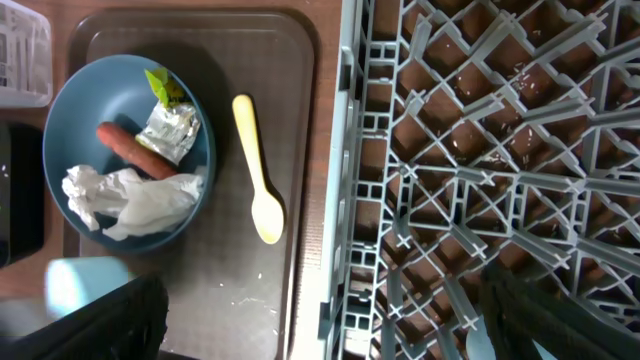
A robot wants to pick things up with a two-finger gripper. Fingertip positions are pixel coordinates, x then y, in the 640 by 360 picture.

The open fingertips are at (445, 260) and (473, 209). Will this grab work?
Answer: No

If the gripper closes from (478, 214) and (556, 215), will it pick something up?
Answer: No

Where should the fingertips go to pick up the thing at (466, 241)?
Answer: [[456, 252], [479, 226]]

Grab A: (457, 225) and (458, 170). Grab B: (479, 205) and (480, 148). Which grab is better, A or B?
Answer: B

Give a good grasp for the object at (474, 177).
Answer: [[475, 195], [481, 158]]

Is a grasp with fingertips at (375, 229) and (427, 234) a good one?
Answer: Yes

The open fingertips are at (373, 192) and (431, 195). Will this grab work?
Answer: No

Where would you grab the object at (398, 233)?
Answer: [[381, 225], [422, 227]]

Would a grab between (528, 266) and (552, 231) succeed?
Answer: Yes

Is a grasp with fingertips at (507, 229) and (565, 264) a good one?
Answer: No

